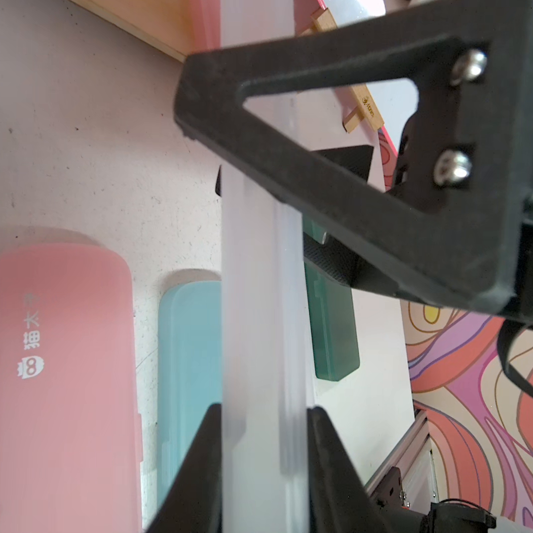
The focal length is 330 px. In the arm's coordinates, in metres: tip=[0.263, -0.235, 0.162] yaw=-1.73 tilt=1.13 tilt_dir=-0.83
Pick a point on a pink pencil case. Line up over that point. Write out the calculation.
Pink pencil case: at (53, 406)
Where the gripper would land: (68, 393)
Gap right in the image ≈ -0.005 m
Gap up in the image ≈ -0.005 m
Image right, in the arm's axes = (cos(yaw), sin(yaw)) = (cos(-1.73), sin(-1.73)) = (-0.159, -0.987)
Image up, in the arm's axes = (-sin(yaw), cos(yaw)) = (0.987, -0.159)
Move = gap right × image right + gap up × image up = -0.005 × (-0.159, -0.987) + (-0.005) × (0.987, -0.159) = (-0.004, 0.006) m
New position = tip + move = (0.263, -0.235) + (-0.004, 0.006) = (0.259, -0.229) m
Length of the move = √((-0.004)² + 0.006²) = 0.007 m
Lined up to begin with (within 0.02 m)? 0.007 < 0.02, so yes
